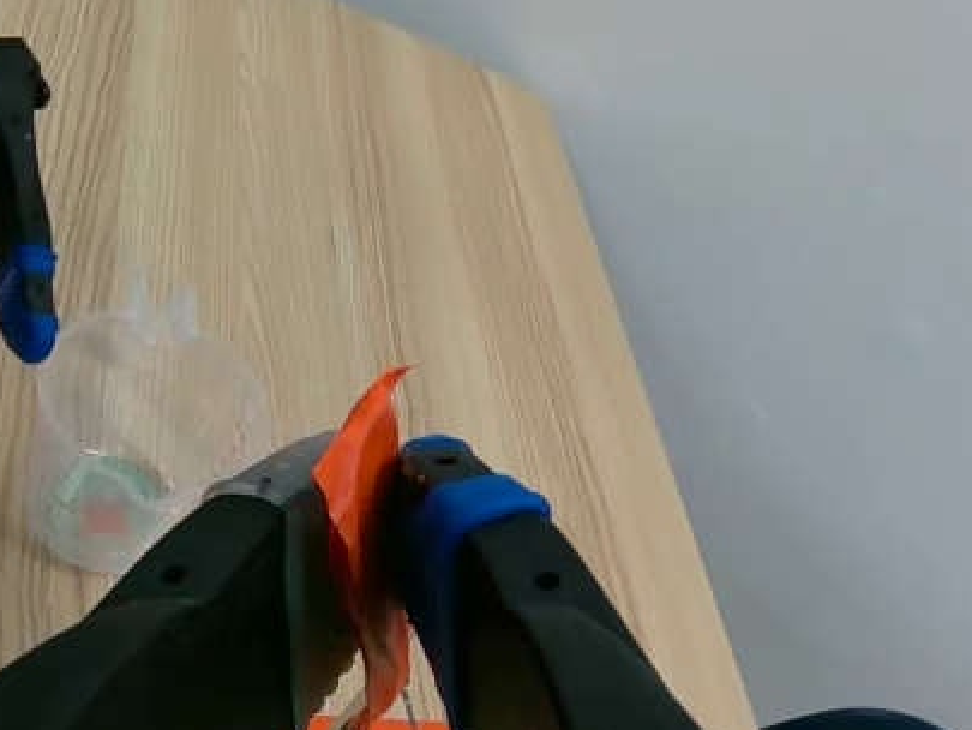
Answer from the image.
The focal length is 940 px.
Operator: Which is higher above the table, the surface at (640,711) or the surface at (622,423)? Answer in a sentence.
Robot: It's the surface at (640,711).
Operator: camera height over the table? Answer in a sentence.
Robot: The camera is at 39.1 centimeters.
